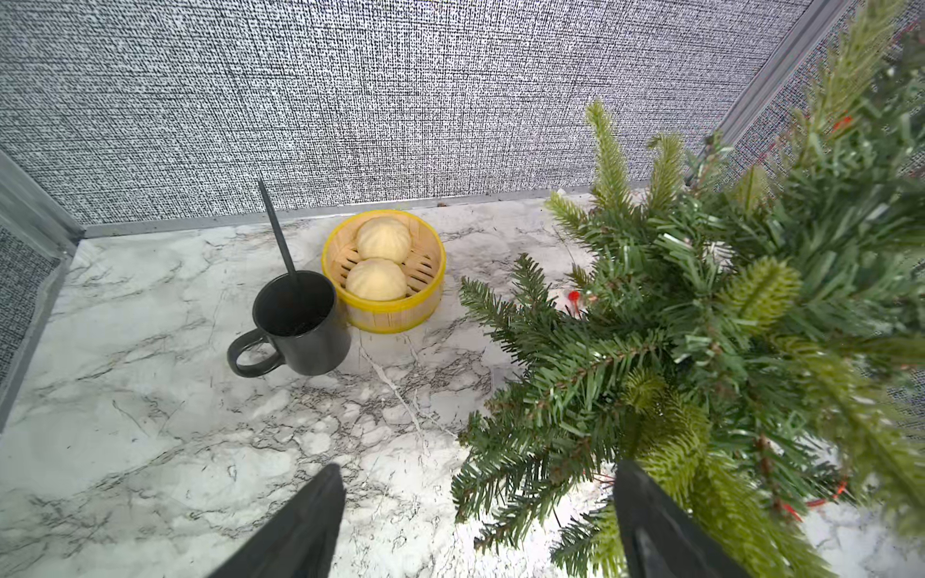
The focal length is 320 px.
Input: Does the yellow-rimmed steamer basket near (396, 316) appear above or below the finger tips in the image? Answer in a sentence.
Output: The yellow-rimmed steamer basket near (396, 316) appears above the finger tips in the image.
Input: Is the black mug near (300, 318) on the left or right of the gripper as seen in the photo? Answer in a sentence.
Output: To reach the black mug near (300, 318), the hand has to go left.
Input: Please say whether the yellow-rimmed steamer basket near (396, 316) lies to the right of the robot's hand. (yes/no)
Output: No
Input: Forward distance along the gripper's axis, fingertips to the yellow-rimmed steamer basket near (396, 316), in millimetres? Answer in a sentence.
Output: Looking down the gripper's axis, the fingertips are behind the yellow-rimmed steamer basket near (396, 316) by 292 millimetres.
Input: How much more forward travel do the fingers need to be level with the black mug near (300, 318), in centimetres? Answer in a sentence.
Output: Only counting the approach direction, the black mug near (300, 318) is forward of the fingertip plane by 27.4 centimetres.
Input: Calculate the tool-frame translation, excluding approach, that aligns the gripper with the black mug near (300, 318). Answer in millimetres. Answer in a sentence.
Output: The in-plane displacement from the gripper axis to the black mug near (300, 318) amounts to 208 millimetres left and 112 millimetres down.
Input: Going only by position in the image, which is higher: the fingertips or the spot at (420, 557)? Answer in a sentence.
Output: In the image, the fingertips appear higher than the spot at (420, 557).
